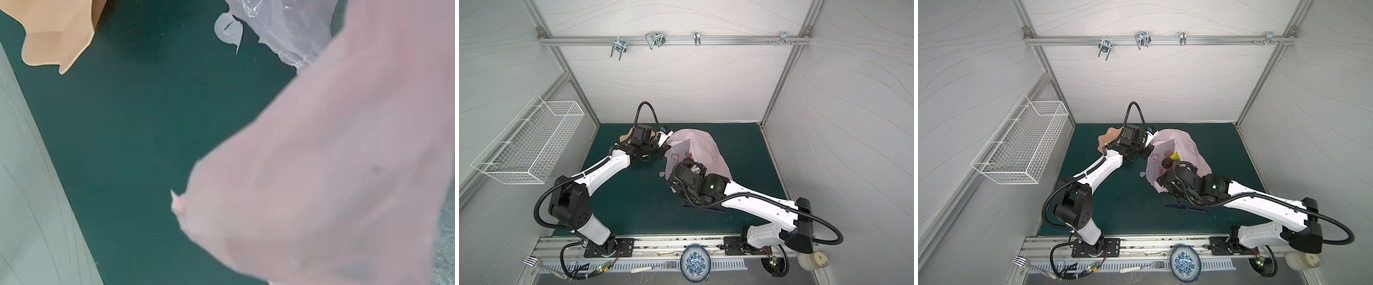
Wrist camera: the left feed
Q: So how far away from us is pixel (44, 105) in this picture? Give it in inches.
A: 26 in from the camera.
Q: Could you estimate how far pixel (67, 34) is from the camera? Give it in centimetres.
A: About 43 cm from the camera.
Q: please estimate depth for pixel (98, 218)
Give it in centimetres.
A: I'd estimate 61 cm.
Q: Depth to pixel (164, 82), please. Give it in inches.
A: Maybe 17 in.
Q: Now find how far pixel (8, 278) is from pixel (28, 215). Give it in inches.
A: Straight line: 4 in.
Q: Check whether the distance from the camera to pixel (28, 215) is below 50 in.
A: yep
